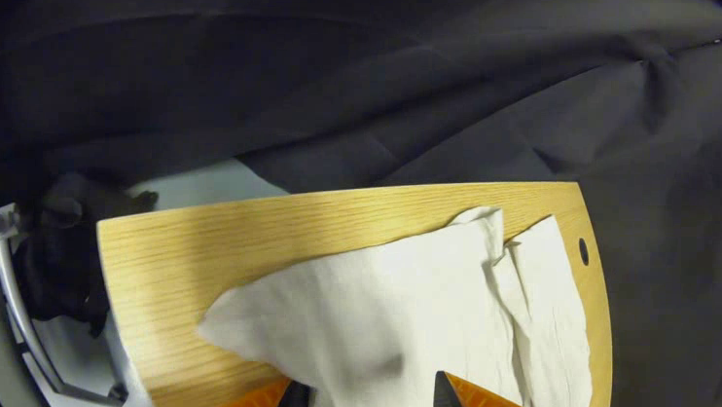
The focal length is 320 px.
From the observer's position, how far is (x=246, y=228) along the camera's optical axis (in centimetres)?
13.9

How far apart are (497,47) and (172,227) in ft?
1.82

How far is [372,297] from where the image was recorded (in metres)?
0.16

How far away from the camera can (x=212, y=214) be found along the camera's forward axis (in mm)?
132

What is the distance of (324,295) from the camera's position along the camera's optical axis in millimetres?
147

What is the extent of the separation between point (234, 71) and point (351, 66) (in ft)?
0.63

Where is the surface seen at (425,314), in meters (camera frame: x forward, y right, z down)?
(0.180, 0.041, 0.078)

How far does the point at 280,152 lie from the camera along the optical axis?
0.81 meters

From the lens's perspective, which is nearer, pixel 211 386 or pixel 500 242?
pixel 211 386

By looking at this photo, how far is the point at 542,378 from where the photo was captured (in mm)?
229

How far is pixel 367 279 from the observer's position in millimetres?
164

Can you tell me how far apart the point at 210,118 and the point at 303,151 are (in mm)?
307

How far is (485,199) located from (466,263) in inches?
3.14

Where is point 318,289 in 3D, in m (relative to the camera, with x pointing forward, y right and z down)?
(0.147, -0.021, 0.048)

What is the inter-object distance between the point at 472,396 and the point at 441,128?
62.4 cm

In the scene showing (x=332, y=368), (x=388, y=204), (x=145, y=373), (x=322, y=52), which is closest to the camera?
(x=145, y=373)

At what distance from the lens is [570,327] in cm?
30.4

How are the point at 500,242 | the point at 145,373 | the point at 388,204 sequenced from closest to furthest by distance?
the point at 145,373, the point at 388,204, the point at 500,242

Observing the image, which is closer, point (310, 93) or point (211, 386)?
point (211, 386)

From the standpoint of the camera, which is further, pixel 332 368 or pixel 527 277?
pixel 527 277

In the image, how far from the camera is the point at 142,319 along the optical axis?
9.8cm

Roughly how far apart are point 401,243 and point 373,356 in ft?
0.26

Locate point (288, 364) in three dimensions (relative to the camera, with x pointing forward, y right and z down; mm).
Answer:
(123, -35, 83)
